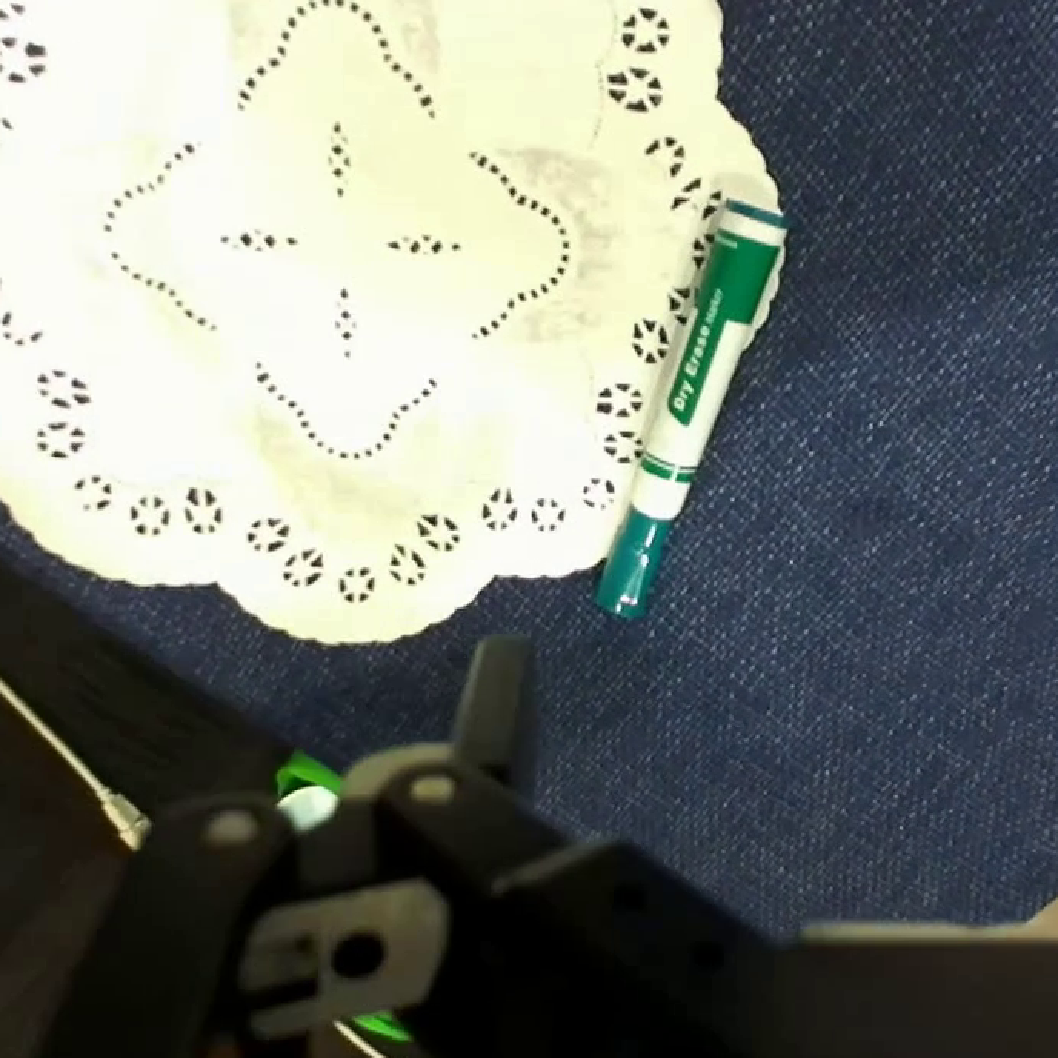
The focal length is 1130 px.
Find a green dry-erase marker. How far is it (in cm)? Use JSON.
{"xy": [695, 409], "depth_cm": 33.5}
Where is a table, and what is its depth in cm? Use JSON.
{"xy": [1014, 395], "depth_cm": 36.3}
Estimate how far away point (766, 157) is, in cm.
32.8
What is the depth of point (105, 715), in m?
1.19
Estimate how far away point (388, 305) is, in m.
0.33
